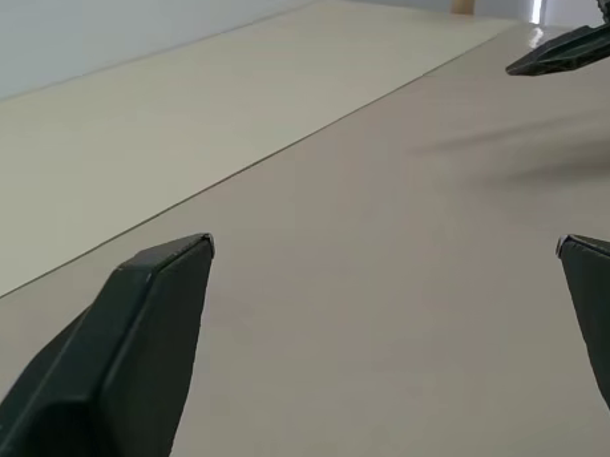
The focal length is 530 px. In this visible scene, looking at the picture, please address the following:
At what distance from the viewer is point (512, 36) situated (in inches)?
27.64

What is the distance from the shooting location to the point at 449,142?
42.7 cm

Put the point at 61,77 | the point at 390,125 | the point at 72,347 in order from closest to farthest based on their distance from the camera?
the point at 72,347 < the point at 390,125 < the point at 61,77

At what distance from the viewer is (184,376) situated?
0.280ft

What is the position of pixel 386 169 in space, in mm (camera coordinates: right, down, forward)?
(63, -46, 402)

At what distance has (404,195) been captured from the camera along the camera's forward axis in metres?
0.36

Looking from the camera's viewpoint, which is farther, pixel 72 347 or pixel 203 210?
pixel 203 210

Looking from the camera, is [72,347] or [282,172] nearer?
[72,347]

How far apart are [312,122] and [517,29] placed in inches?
16.35

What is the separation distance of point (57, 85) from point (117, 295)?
2.356ft

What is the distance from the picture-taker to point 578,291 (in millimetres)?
94

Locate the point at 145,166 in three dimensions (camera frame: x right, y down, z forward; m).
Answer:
(-0.137, -0.053, 0.458)

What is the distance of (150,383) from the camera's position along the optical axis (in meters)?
0.07

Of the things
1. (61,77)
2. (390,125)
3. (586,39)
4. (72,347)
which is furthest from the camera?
(61,77)

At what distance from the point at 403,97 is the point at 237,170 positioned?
208mm

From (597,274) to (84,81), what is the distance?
728 mm

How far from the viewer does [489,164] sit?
15.28 inches

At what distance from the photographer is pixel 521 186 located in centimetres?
35.6

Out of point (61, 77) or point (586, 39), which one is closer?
point (586, 39)

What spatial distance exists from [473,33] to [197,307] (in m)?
0.74

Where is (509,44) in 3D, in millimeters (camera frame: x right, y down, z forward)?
(271, -245, 674)

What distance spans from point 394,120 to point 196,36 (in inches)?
17.20

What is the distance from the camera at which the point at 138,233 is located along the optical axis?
36.9 cm
